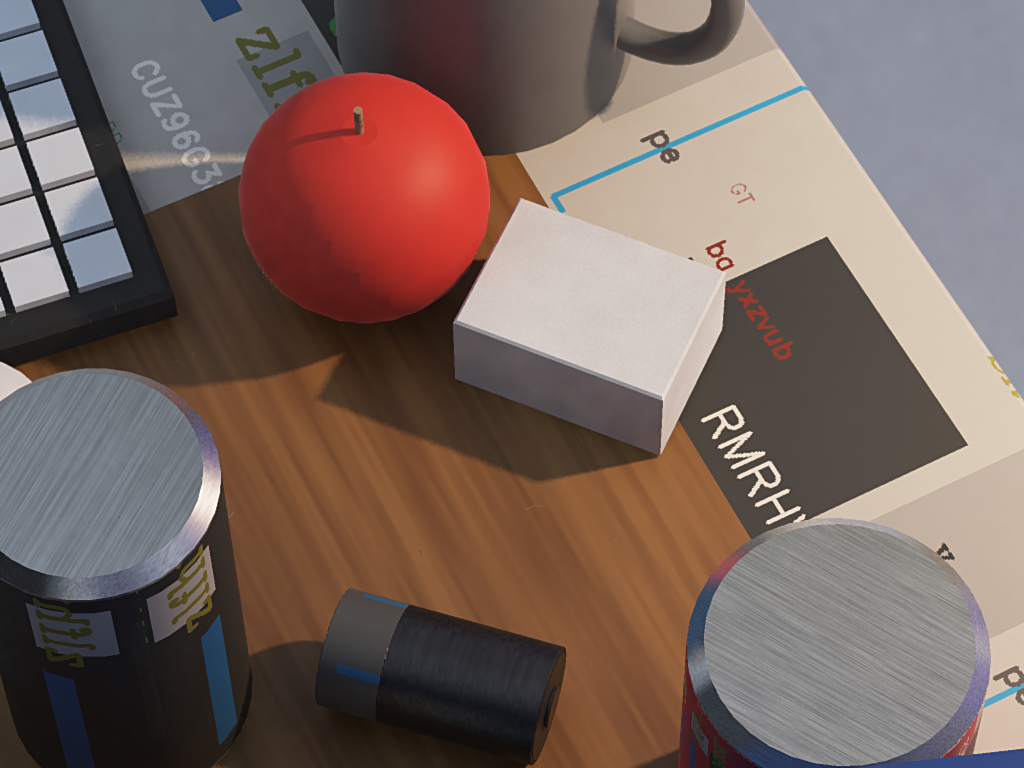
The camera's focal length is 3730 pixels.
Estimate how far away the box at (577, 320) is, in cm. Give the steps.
Actual size ≈ 7.0 cm
Endpoints: (474, 282), (702, 367)
Apparent size = √((702 - 474)² + (367 - 282)²) = 243 px
Distance = focal length × actual size / apparent size = 3730 × 7.0 / 243 = 107.4 cm
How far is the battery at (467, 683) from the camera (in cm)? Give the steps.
Actual size ≈ 6.4 cm
Endpoints: (324, 643), (555, 708)
Apparent size = √((555 - 324)² + (708 - 643)²) = 240 px
Distance = focal length × actual size / apparent size = 3730 × 6.4 / 240 = 99.5 cm
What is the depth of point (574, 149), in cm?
111.5
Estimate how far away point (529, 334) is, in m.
1.043
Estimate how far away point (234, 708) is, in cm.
99.6
